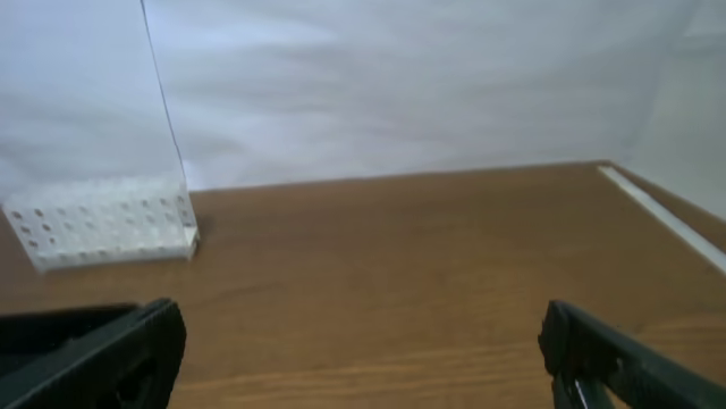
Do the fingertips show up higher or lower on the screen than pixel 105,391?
Higher.

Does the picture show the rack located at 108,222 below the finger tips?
No.

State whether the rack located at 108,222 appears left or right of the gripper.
Left.

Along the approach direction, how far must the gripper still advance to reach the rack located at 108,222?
261 millimeters.

